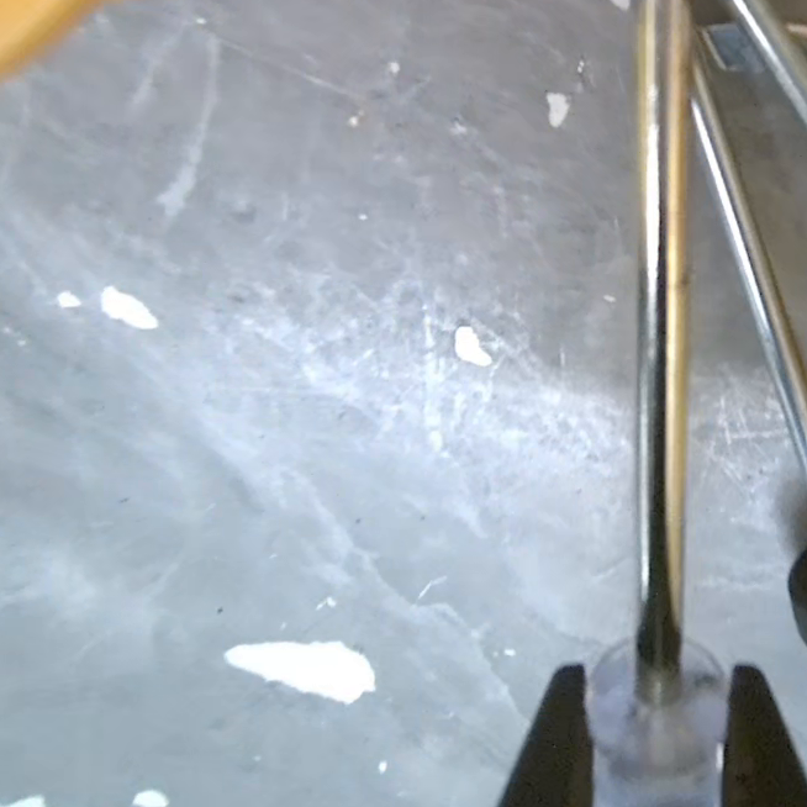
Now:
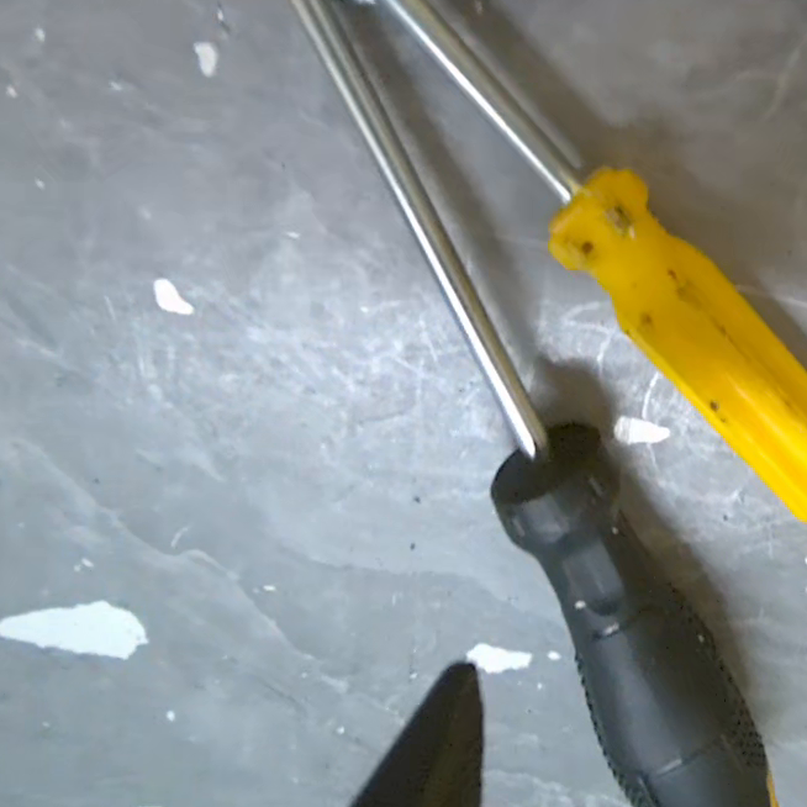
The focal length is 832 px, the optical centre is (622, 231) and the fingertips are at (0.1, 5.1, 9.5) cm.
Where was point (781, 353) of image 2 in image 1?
out of view
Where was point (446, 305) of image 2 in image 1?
[757, 391]
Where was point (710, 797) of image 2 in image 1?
out of view
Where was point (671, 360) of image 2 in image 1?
out of view
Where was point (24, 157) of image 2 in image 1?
[353, 189]
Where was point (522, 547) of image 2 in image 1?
out of view
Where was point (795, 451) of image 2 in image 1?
out of view
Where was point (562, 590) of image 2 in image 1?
out of view
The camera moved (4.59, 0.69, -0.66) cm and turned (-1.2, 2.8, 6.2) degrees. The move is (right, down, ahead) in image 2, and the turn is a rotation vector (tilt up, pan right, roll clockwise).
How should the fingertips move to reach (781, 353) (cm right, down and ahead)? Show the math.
Same point in image 1: out of view, so can't triangulate
Depth by eye ≈ 13.3 cm
Right of the camera ≈ 2.5 cm
Down from the camera ≈ 1.8 cm
From the fingertips = (right, down, depth) - fingertips = (2.5, 1.8, 13.3) - (0.1, 5.1, 9.5) = (2.4, -3.3, 3.8) cm
Between the fingers? no
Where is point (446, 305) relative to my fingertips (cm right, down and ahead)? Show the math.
Same point in image 1: (757, 391)
Lens distortion: small
Without the rotation = (757, 391) rotated by (1.2, -2.8, -6.2) degrees = (731, 359)
Disparity in x = 731 - 446 = 285 px
Pixels from centre = 731 - 622 = 109 px
Depth = (focal length · move right - pixels from centre · move ahead) / disparity = (832 · 4.59 - 109 · (-0.66)) / 285 = (3818.88 - (-71.94)) / 285 = 3890.82 / 285 = 13.7 cm
Right of the camera = (x - centre x) · depth / focal length = (446 - 622) · 13.7 / 832 = -2.9 cm
Down from the camera = (y - centre y) · depth / focal length = (305 - 231) · 13.7 / 832 = 1.2 cm
From the fingertips = (right, down, depth) - fingertips = (-2.9, 1.2, 13.7) - (0.1, 5.1, 9.5) = (-3.0, -3.9, 4.2) cm
Between the fingers? no
